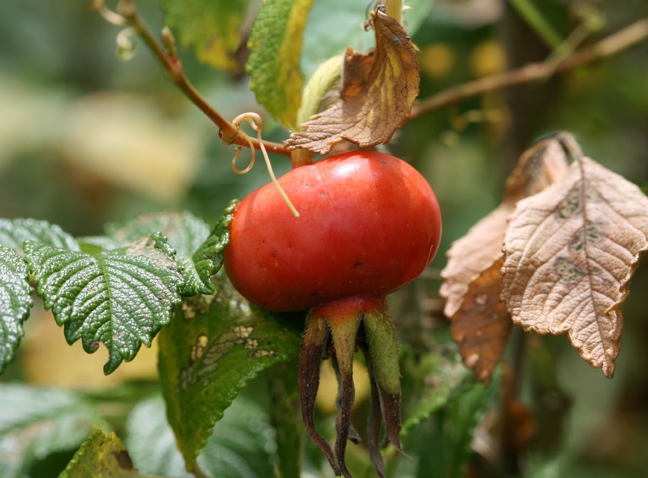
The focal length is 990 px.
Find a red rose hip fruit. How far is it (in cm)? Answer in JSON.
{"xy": [333, 233], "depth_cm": 10.4}
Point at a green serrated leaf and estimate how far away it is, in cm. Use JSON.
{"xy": [217, 358], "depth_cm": 11.8}
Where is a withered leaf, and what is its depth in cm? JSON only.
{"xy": [488, 259], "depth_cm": 12.6}
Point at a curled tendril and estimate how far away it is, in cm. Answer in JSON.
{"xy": [258, 128], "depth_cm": 11.4}
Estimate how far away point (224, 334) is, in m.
0.12
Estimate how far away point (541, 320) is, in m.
0.11
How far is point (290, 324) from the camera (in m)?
0.12
